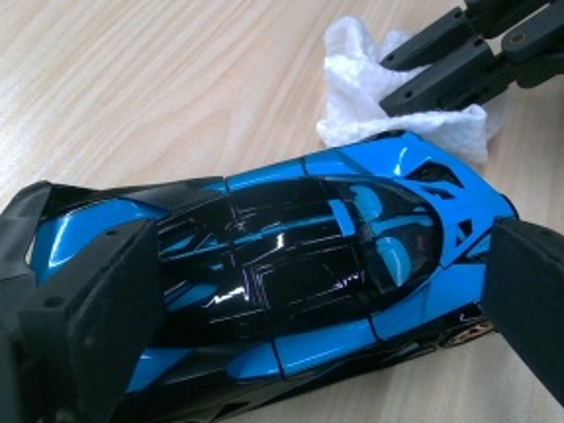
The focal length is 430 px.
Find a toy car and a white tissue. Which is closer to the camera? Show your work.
Toy car: pixel (324, 249), depth ~ 10.5 cm
White tissue: pixel (361, 83), depth ~ 15.6 cm
Comparison: 10.5 < 15.6
Closer to the camera: toy car
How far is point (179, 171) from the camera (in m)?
0.160
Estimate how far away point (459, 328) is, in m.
0.110
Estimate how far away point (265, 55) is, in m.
0.201
